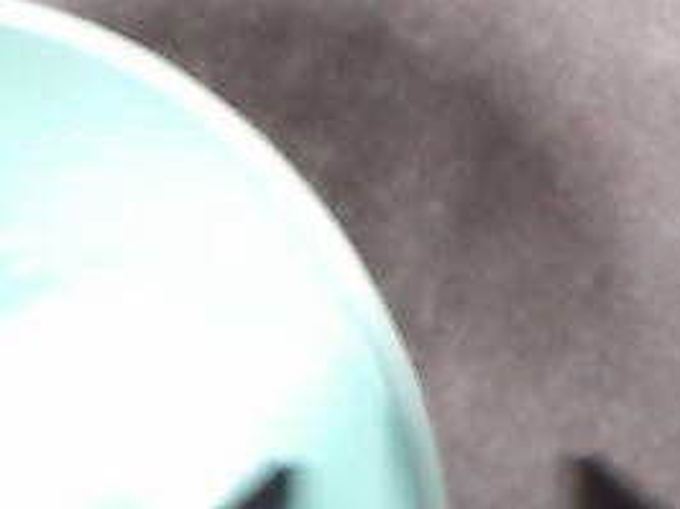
### What's the camera's distance to the spot at [446, 180]? A rough figure will do.
6in.

### What's the depth of the spot at [343, 11] in this frame? A rough figure will do.
7in.

### Checking: how far is the spot at [387, 354] from my camera right now? A rough figure will do.
5in.

### Using depth, how far is the spot at [642, 418] from the spot at [200, 170]? A rough figure will do.
3in.

### Need to know if the spot at [673, 8] is further from the camera than the spot at [190, 113].
Yes.

